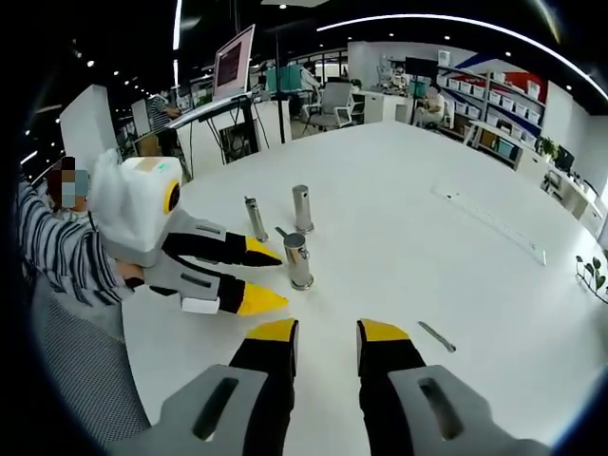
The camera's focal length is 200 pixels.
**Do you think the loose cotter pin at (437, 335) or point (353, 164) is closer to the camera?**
The loose cotter pin at (437, 335)

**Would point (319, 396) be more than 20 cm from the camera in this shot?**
Nope

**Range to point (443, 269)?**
21.7 cm

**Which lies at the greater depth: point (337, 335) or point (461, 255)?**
Point (461, 255)

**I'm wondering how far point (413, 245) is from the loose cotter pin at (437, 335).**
12.9 cm

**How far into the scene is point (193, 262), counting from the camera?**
24.4 cm

